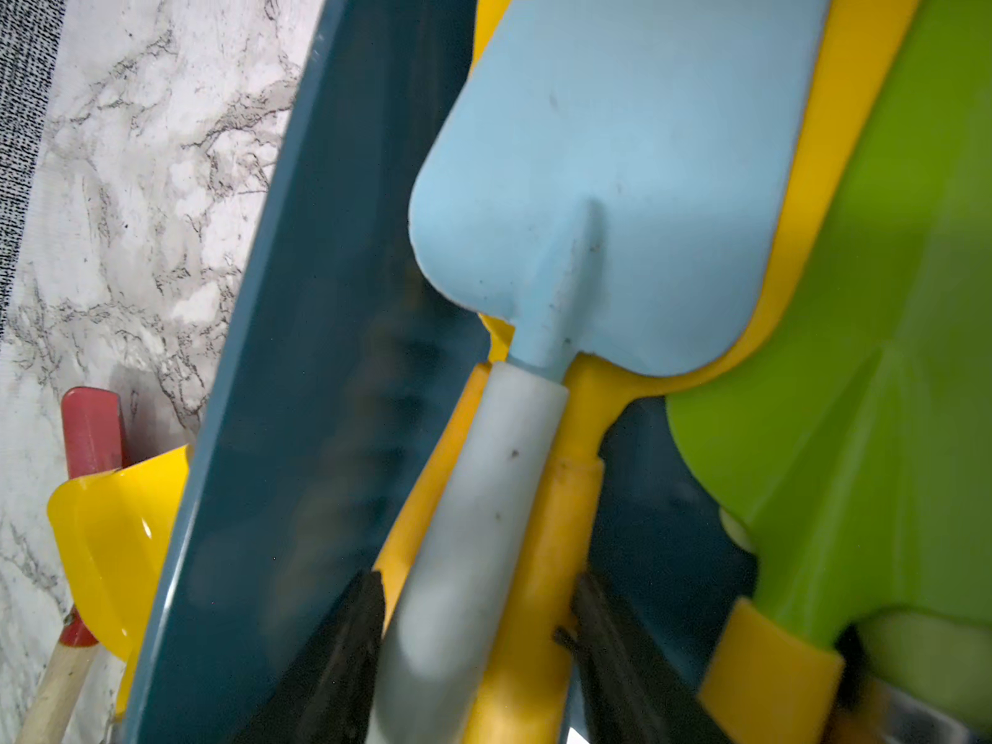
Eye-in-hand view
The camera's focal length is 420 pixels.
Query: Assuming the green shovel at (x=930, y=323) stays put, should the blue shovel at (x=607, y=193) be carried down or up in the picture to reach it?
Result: down
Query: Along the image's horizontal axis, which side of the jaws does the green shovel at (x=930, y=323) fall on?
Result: right
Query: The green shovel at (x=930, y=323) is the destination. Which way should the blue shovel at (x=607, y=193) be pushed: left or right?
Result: right
